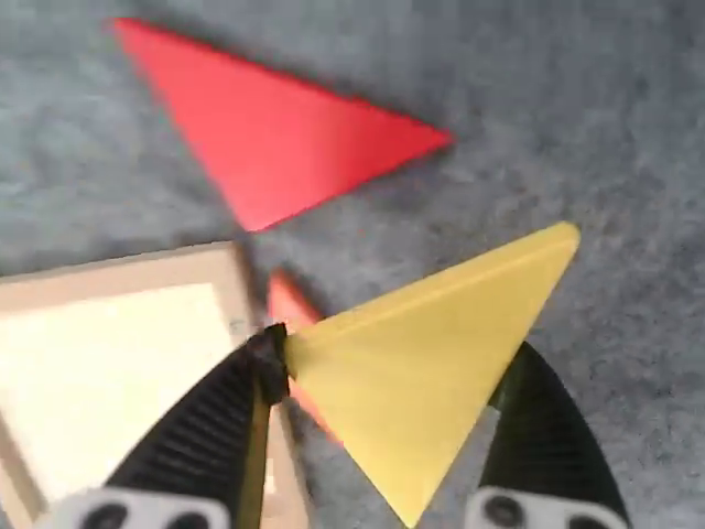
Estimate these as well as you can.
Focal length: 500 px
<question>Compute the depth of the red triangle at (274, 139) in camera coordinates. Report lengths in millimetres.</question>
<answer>The depth is 143 millimetres.</answer>
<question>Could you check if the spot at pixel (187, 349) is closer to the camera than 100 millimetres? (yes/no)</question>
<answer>No</answer>
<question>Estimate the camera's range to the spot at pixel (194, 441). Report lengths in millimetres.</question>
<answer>I'd say 88 millimetres.</answer>
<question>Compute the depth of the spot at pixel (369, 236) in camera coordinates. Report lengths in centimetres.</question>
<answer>Roughly 16.3 centimetres from the viewpoint.</answer>
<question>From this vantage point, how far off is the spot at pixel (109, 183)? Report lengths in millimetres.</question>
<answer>About 163 millimetres.</answer>
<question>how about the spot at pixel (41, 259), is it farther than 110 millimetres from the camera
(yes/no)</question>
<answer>Yes</answer>
